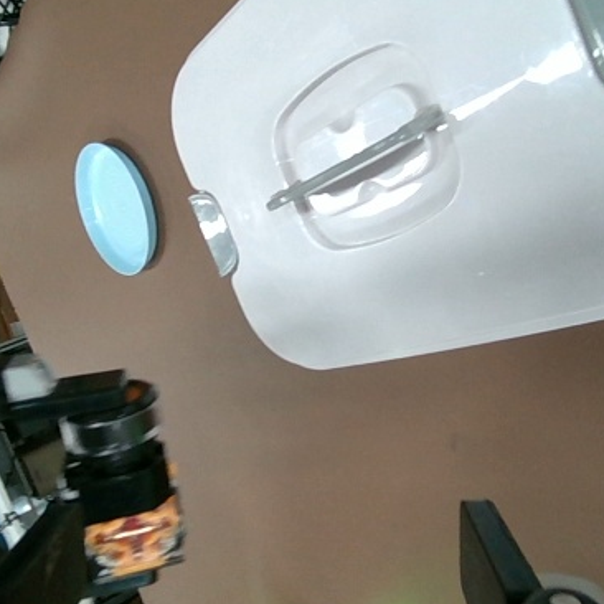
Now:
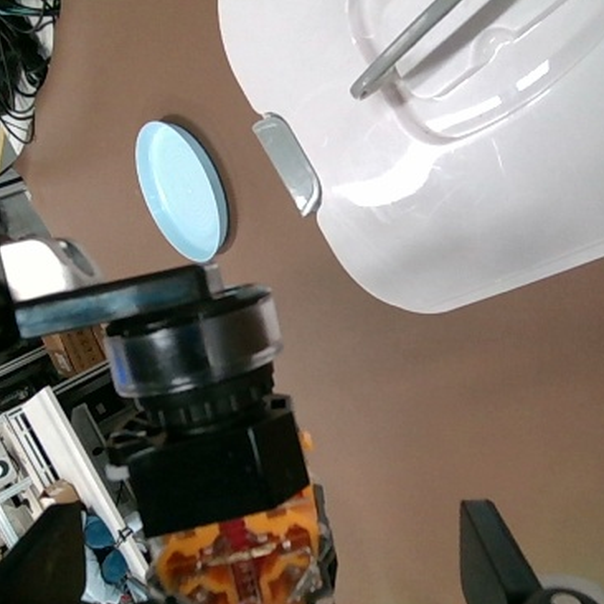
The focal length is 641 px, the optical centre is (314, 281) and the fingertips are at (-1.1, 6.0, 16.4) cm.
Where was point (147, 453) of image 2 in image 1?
[87, 482]
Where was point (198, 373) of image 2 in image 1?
[116, 446]
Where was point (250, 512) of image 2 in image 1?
[141, 511]
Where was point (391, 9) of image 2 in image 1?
[305, 144]
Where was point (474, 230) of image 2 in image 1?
[350, 315]
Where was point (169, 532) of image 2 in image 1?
[97, 522]
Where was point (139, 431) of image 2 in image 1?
[83, 470]
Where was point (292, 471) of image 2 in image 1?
[163, 489]
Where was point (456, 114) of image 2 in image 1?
[343, 231]
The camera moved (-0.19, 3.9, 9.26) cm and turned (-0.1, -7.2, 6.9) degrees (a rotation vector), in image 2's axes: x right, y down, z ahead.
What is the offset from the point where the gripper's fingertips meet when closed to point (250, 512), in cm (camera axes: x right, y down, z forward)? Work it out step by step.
Match in image 1: (141, 511)
Lens distortion: small
With the camera's turn undone = (141, 511) rotated by (0.1, 7.2, -6.9) degrees = (253, 518)
Shift in y = 518 − 512 = 6 px, too small to triangulate
Depth by eye ≈ 15.5 cm
Right of the camera = (x − centre x) × depth / focal length = (250 − 314) × 15.5 / 641 = -1.5 cm
Down from the camera = (y − centre y) × depth / focal length = (512 − 281) × 15.5 / 641 = 5.6 cm
From the fingertips = (right, down, depth) − fingertips = (-1.5, 5.6, 15.5) − (-1.1, 6.0, 16.4) = (-0.4, -0.4, -0.9) cm
Would closing now pinch that exact spot? yes
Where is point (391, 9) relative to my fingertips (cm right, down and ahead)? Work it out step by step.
Match in image 1: (305, 144)
Lens distortion: small
With the camera's turn undone = (305, 144) rotated by (0.1, 7.2, -6.9) degrees = (369, 139)
Shift in y = 139 − 9 = 130 px
Pixels from centre = 139 − 281 = -142 px
Depth = (focal length × move down − pixels from centre × move ahead) / shift = (641 × 3.9 − (-142) × 9.26) / 130 = (2499.9 − (-1314.92)) / 130 = 3814.82 / 130 = 29.3 cm
Right of the camera ≈ 3.6 cm
Down from the camera ≈ -12.6 cm
From the fingertips = (right, down, depth) − fingertips = (3.6, -12.6, 29.3) − (-1.1, 6.0, 16.4) = (4.7, -18.6, 12.9) cm
Would closing now pinch that exact spot? no
